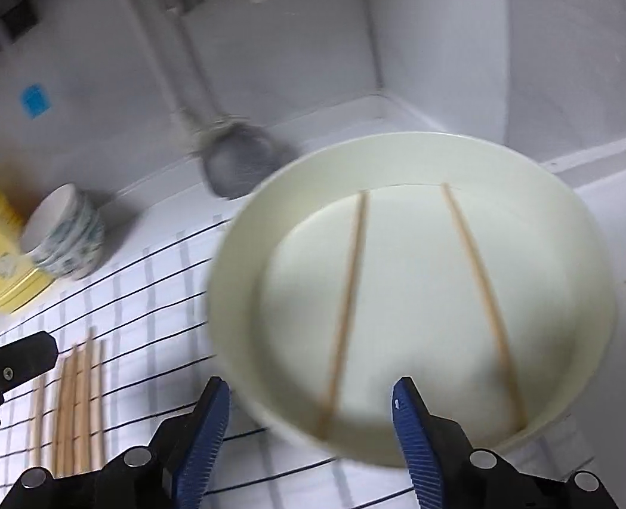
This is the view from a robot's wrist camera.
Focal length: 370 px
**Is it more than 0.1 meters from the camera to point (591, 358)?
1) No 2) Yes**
2)

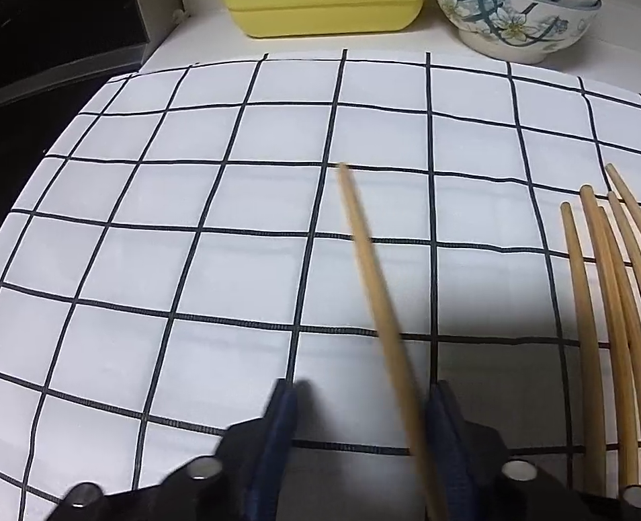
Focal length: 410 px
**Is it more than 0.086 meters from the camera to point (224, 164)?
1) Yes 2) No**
1)

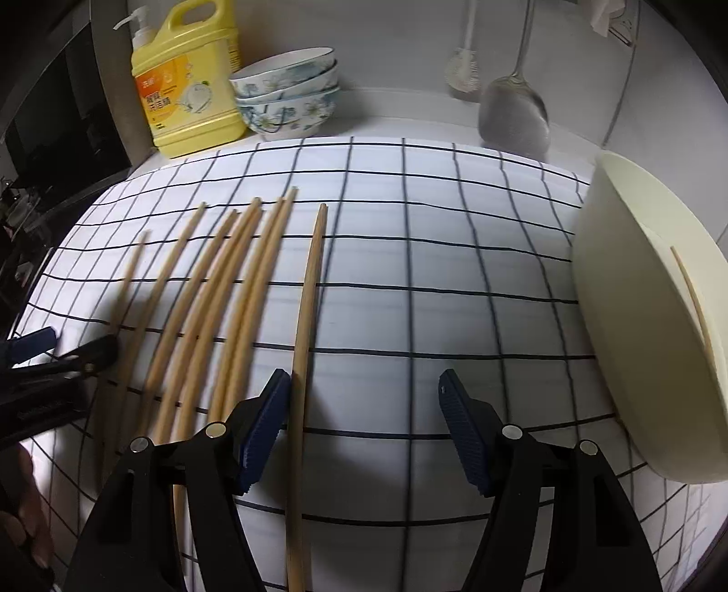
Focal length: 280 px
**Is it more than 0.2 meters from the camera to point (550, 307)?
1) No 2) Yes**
1)

